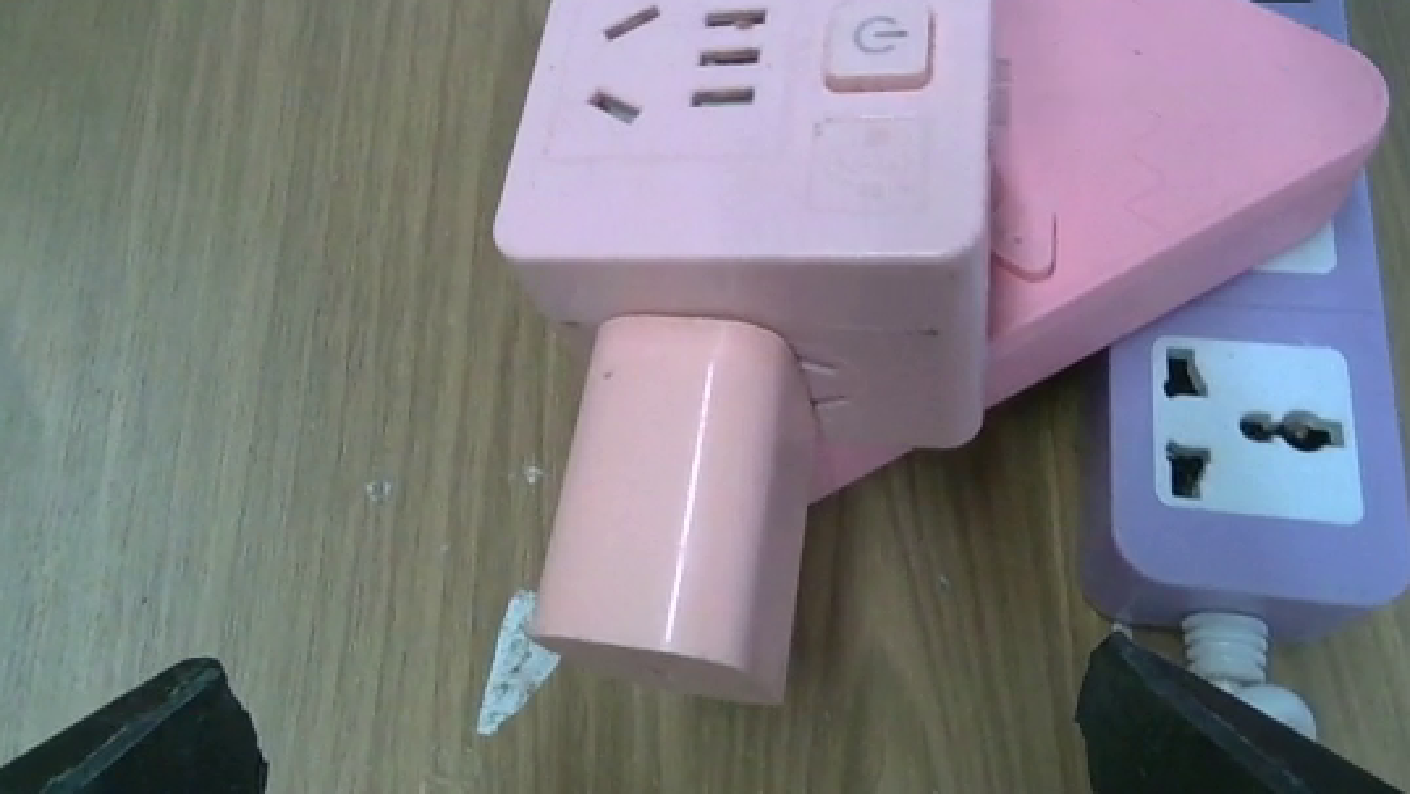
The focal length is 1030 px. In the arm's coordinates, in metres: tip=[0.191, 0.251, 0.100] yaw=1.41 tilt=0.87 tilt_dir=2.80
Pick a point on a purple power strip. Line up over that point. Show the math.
Purple power strip: at (1251, 423)
Going straight down, the gripper lands at: (560, 751)
Offset right in the image ≈ 0.122 m
Offset up in the image ≈ 0.056 m
Image right, in the arm's axes = (cos(yaw), sin(yaw)) = (cos(1.41), sin(1.41)) = (0.160, 0.987)
Image up, in the arm's axes = (-sin(yaw), cos(yaw)) = (-0.987, 0.160)
Move = offset right × image right + offset up × image up = 0.122 × (0.160, 0.987) + 0.056 × (-0.987, 0.160) = (-0.036, 0.129) m
Target = tip + move = (0.191, 0.251) + (-0.036, 0.129) = (0.155, 0.380) m
Distance to move = √((-0.036)² + 0.129²) = 0.134 m
Lined up before the move (within 0.02 m)? 0.134 ≥ 0.02, so no
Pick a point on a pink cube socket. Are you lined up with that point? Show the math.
Pink cube socket: at (740, 163)
Going straight down, the gripper lands at: (560, 751)
Offset right in the image ≈ 0.009 m
Offset up in the image ≈ 0.062 m
Image right, in the arm's axes = (cos(yaw), sin(yaw)) = (cos(1.41), sin(1.41)) = (0.160, 0.987)
Image up, in the arm's axes = (-sin(yaw), cos(yaw)) = (-0.987, 0.160)
Move = offset right × image right + offset up × image up = 0.009 × (0.160, 0.987) + 0.062 × (-0.987, 0.160) = (-0.060, 0.019) m
Target = tip + move = (0.191, 0.251) + (-0.060, 0.019) = (0.131, 0.270) m
Distance to move = √((-0.060)² + 0.019²) = 0.063 m
Lined up (within 0.02 m)? 0.063 ≥ 0.02, so no
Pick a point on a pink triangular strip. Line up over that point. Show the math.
Pink triangular strip: at (1199, 124)
Going straight down, the gripper lands at: (560, 751)
Offset right in the image ≈ 0.100 m
Offset up in the image ≈ 0.099 m
Image right, in the arm's axes = (cos(yaw), sin(yaw)) = (cos(1.41), sin(1.41)) = (0.160, 0.987)
Image up, in the arm's axes = (-sin(yaw), cos(yaw)) = (-0.987, 0.160)
Move = offset right × image right + offset up × image up = 0.100 × (0.160, 0.987) + 0.099 × (-0.987, 0.160) = (-0.082, 0.115) m
Target = tip + move = (0.191, 0.251) + (-0.082, 0.115) = (0.109, 0.366) m
Distance to move = √((-0.082)² + 0.115²) = 0.141 m
Lined up before the move (within 0.02 m)? 0.141 ≥ 0.02, so no
